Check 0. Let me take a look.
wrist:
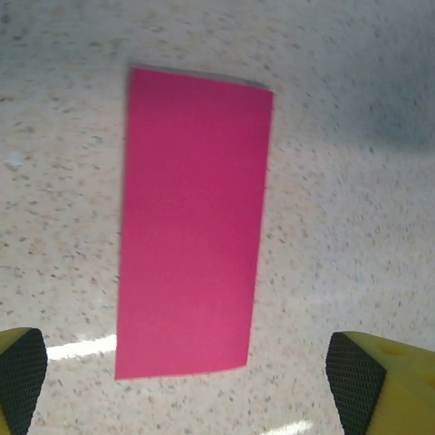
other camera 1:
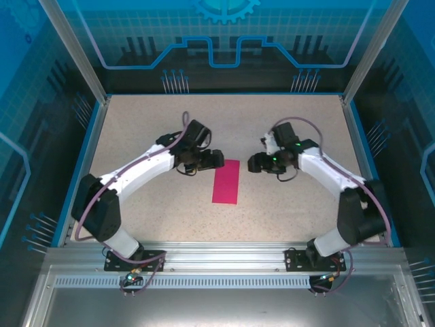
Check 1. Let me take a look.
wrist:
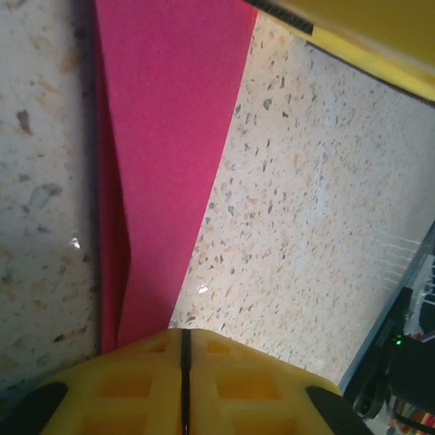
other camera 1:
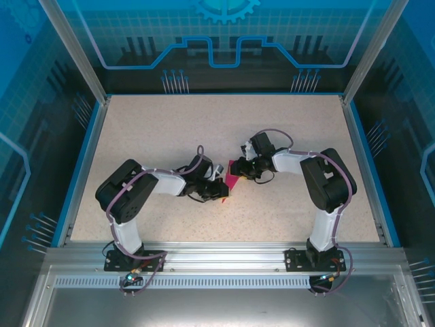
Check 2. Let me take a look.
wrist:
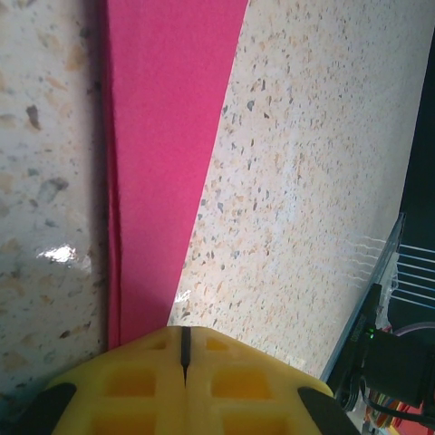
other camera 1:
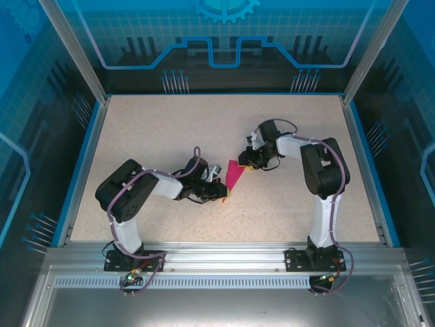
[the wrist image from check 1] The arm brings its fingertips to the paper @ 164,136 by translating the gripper 0.5 cm to the left, 5.5 cm up and 0.4 cm forward.
